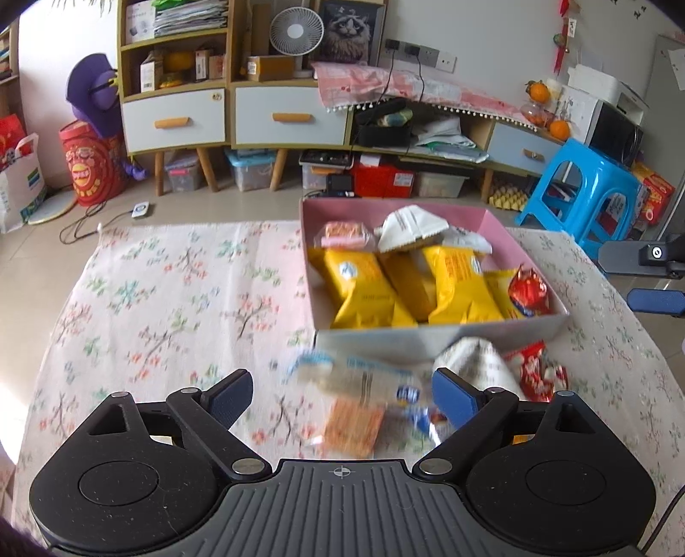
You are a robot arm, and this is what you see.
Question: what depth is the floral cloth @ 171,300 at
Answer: I'd say 11.2 in.

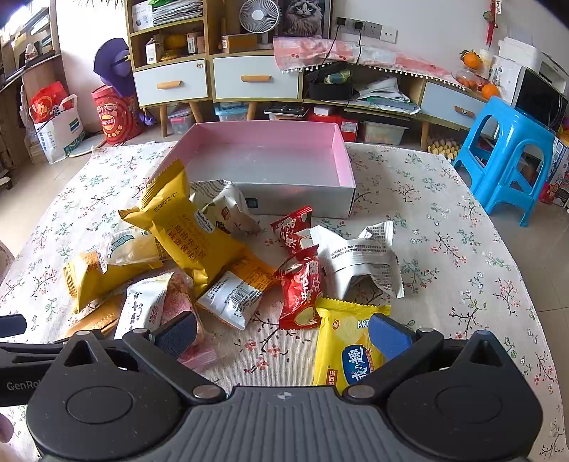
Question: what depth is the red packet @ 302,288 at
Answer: I'd say 8.5 in.

